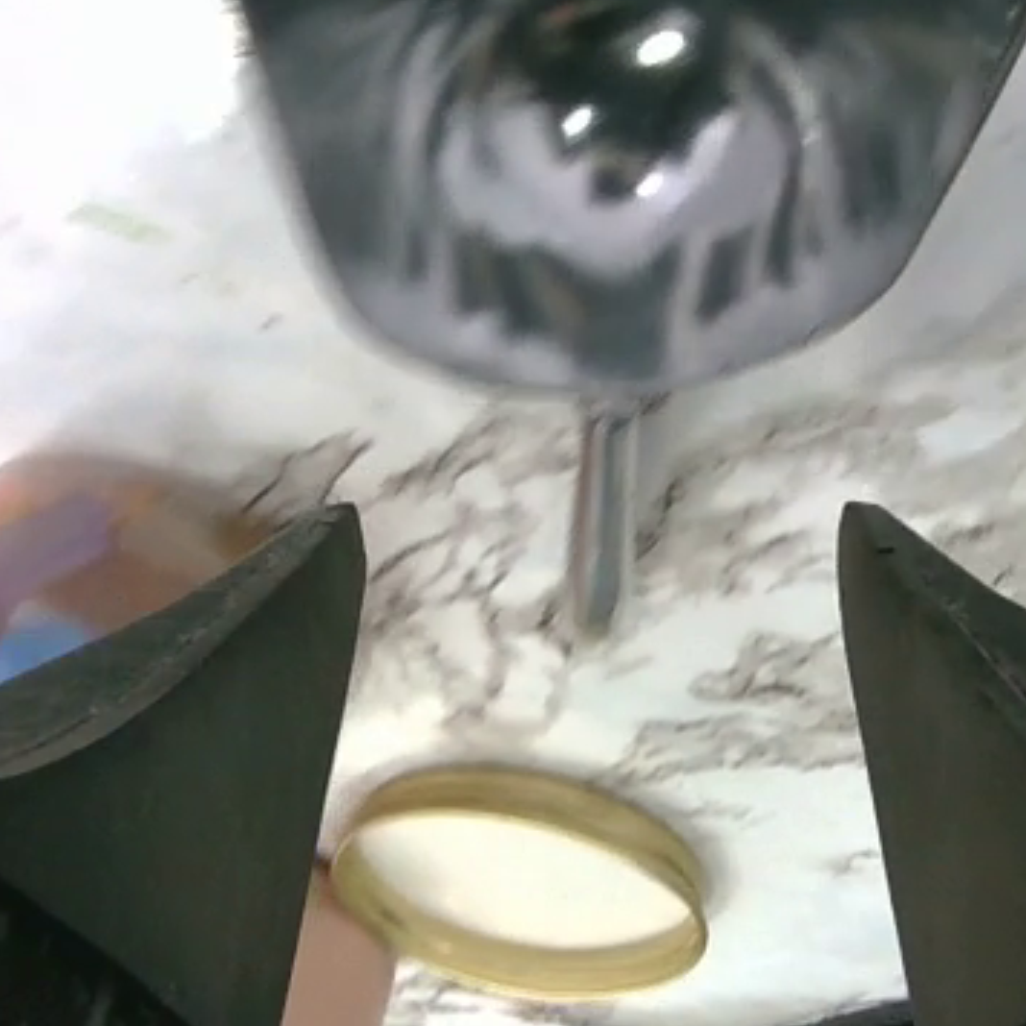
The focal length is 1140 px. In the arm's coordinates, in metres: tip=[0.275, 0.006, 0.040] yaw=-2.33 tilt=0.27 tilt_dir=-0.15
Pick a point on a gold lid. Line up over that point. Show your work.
Gold lid: at (557, 805)
Going straight down, the gripper lands at: (630, 413)
Gap right in the image ≈ -0.017 m
Gap up in the image ≈ -0.107 m
Image right, in the arm's axes = (cos(yaw), sin(yaw)) = (cos(-2.33), sin(-2.33)) = (-0.688, -0.725)
Image up, in the arm's axes = (-sin(yaw), cos(yaw)) = (0.725, -0.688)
Move = gap right · image right + gap up · image up = -0.017 · (-0.688, -0.725) + (-0.107) · (0.725, -0.688) = (-0.066, 0.086) m
Goal = tip + move = (0.275, 0.006) + (-0.066, 0.086) = (0.209, 0.092) m
Length of the move = √((-0.066)² + 0.086²) = 0.108 m
Lined up to begin with (within 0.02 m)? 0.108 ≥ 0.02, so no
